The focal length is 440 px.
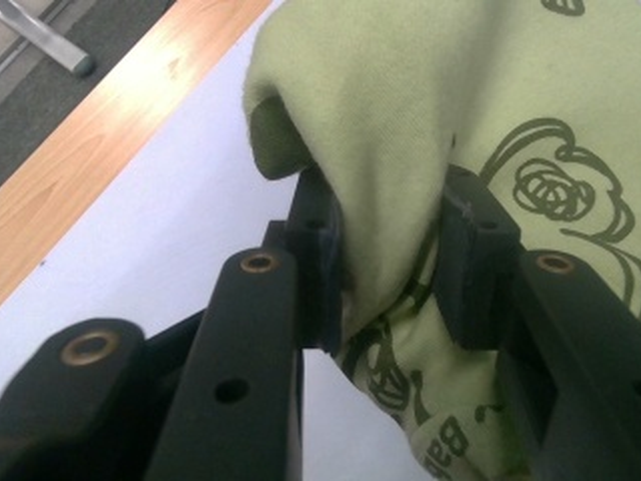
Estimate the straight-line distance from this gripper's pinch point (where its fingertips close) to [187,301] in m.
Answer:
0.184

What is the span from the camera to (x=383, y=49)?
95 mm

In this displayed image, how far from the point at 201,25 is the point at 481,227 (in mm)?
349

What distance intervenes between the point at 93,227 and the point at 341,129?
0.254 meters

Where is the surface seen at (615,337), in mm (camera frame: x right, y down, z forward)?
(42, 14, 59)

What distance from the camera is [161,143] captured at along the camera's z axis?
1.006ft

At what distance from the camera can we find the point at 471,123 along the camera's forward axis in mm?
104

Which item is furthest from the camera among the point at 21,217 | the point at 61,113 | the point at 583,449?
the point at 61,113

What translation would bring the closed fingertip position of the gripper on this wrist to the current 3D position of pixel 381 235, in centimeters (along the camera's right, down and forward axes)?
(0.1, 0.3, -0.9)

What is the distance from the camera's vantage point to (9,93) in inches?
54.79

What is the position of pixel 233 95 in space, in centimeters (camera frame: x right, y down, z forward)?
(-6.0, -10.1, 30.6)

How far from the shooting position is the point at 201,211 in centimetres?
28.1

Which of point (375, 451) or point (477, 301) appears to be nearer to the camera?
point (477, 301)

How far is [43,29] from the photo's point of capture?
4.557 feet

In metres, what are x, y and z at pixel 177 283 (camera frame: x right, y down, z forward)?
(-0.085, 0.026, 0.267)

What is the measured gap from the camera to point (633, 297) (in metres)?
0.091

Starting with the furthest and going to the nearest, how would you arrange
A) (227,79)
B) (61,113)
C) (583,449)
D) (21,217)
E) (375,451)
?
(61,113), (21,217), (227,79), (375,451), (583,449)

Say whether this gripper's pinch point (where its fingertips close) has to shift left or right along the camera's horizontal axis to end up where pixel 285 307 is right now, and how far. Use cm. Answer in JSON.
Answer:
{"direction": "left", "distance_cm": 1.9}

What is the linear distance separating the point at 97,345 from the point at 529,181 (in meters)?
0.094

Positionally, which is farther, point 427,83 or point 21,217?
point 21,217

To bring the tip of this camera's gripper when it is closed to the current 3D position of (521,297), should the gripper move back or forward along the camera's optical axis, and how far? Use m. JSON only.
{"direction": "back", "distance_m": 0.033}

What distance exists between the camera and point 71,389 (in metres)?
0.058

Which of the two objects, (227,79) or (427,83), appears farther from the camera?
(227,79)

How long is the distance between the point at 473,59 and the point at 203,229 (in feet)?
0.687

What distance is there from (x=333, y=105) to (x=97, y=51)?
154.5cm

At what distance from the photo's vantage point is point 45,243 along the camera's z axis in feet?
1.072

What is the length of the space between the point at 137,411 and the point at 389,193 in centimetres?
6.3
